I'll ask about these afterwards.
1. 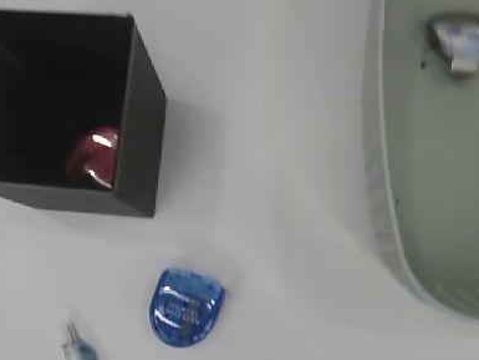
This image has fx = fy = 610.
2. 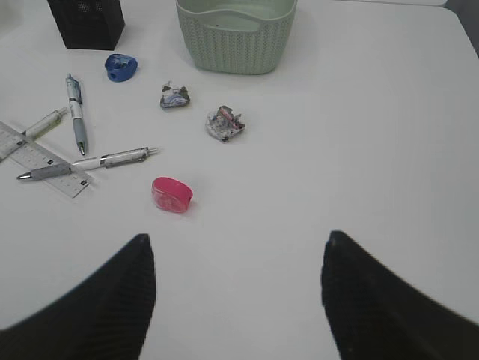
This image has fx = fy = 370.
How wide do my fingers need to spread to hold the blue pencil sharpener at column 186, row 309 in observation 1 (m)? 0.037
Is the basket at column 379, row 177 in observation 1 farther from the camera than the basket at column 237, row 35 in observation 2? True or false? False
